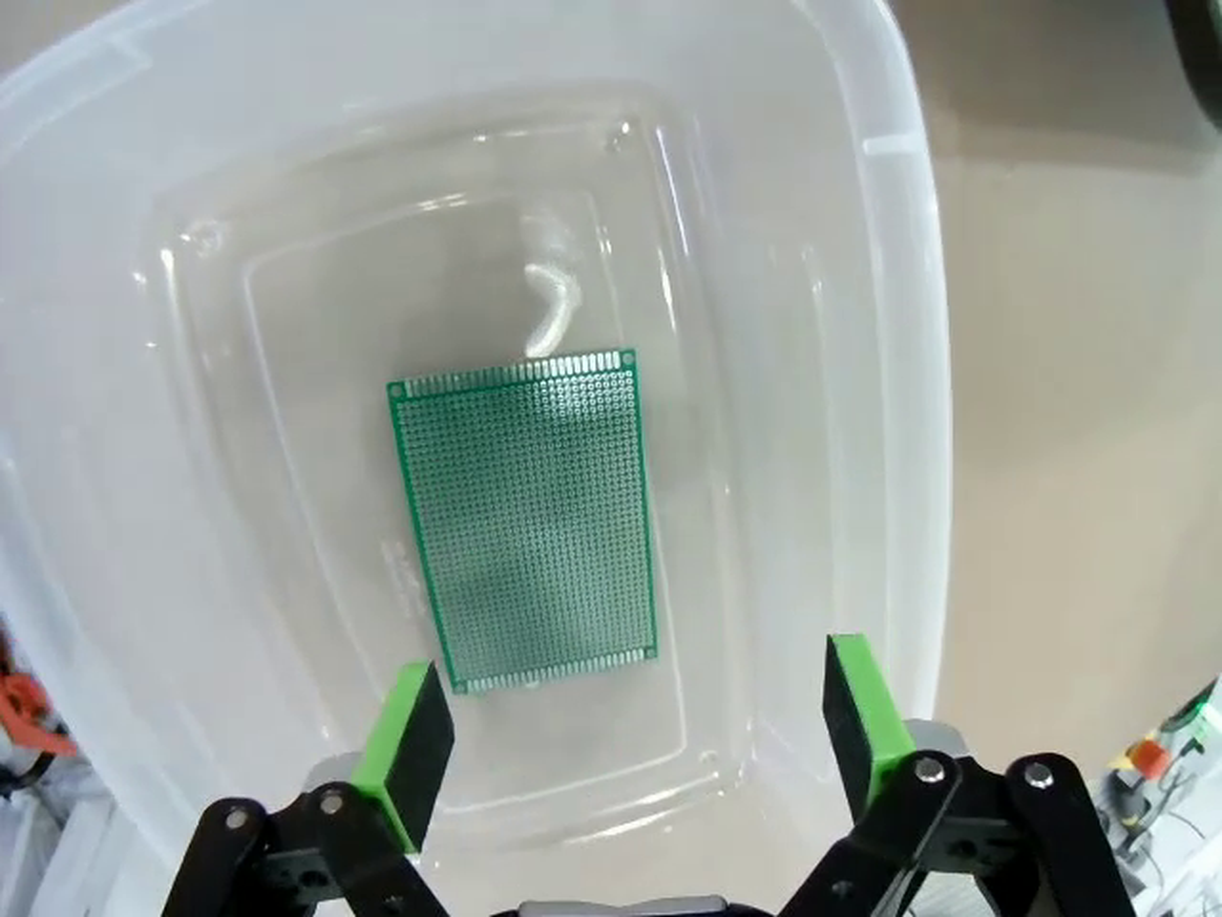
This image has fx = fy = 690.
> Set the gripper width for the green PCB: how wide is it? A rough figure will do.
8 centimetres, roughly.
